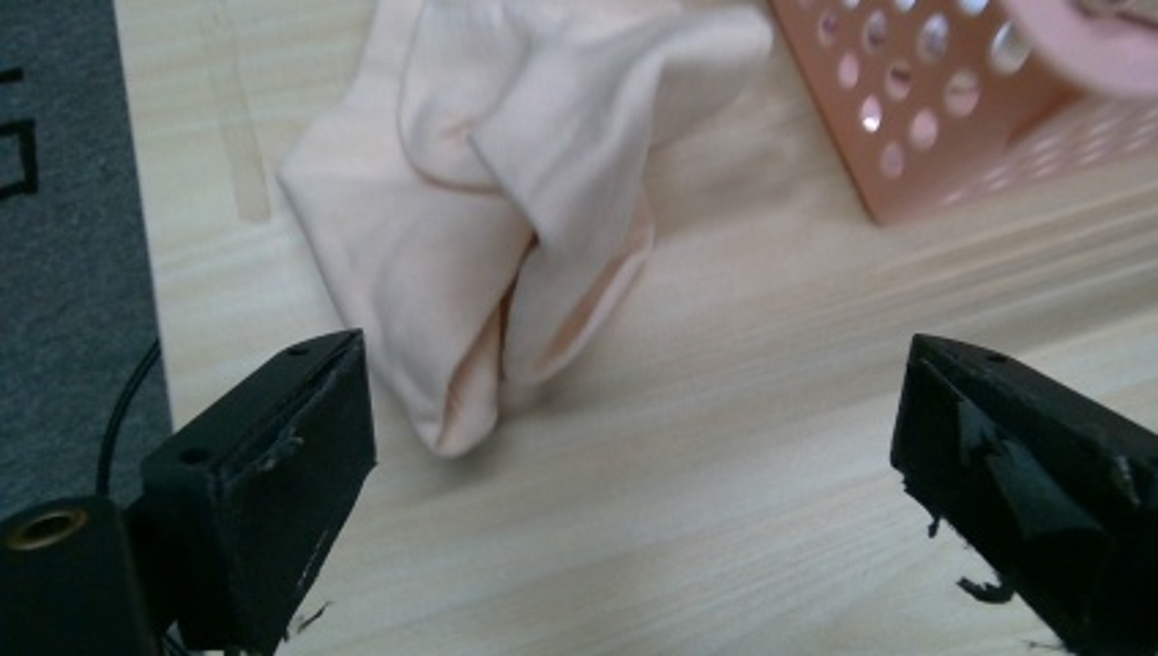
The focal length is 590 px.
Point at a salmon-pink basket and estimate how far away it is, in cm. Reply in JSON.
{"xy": [981, 97], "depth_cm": 12.9}
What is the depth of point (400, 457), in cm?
16.4
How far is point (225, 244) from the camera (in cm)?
17.6
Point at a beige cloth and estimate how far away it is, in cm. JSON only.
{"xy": [465, 176], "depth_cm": 18.4}
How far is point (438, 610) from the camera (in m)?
0.155
